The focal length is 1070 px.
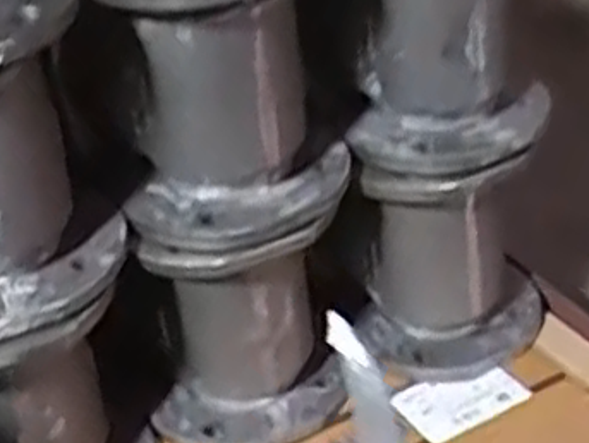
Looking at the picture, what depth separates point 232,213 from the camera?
774 mm

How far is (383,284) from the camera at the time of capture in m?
0.936

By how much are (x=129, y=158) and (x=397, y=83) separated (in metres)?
0.219

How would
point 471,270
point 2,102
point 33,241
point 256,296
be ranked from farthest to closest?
point 471,270 → point 256,296 → point 33,241 → point 2,102

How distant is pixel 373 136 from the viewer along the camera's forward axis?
85.8 cm

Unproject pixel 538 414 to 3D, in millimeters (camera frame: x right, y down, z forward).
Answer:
(200, 159, 875)

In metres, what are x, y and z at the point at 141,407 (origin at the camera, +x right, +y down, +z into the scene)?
(-0.127, 0.155, 0.913)

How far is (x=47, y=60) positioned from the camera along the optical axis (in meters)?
0.789

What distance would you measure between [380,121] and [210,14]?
226mm

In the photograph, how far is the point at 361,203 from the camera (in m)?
0.883

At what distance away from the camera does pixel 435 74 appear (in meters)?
0.827

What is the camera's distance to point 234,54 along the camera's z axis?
2.319 feet

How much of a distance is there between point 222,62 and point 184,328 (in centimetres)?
24.7

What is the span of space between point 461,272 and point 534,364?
0.362 feet

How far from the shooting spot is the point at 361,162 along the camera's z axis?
845 mm

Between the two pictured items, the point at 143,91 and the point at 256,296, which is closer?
the point at 143,91

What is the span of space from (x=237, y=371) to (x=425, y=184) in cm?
22.2

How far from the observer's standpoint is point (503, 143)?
32.85 inches

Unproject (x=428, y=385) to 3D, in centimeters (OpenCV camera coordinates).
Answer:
(11.5, 14.1, 91.8)

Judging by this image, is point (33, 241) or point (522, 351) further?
point (522, 351)

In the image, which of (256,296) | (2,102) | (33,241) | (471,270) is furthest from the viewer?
(471,270)

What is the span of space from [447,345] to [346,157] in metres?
0.230

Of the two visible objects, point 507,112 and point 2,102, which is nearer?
point 2,102
